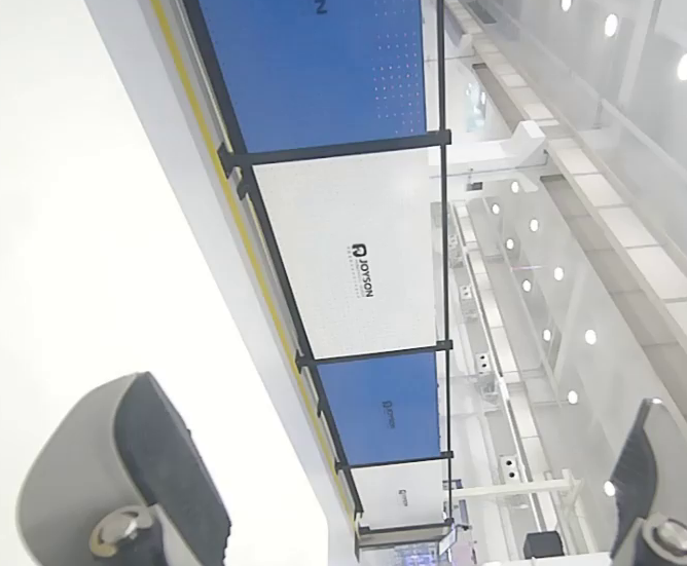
Determine whether pixel (484,232) is positioned at a distance of less than 500 cm from the camera.
=> No.
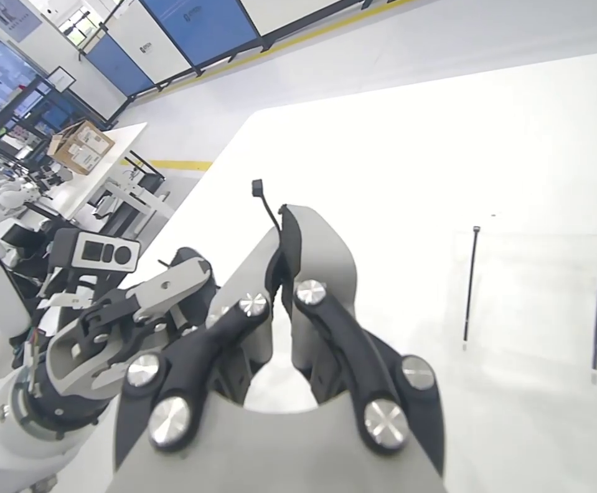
Determine whether pixel (282,67) is positioned at a distance of less than 100 cm from the camera.
=> No.
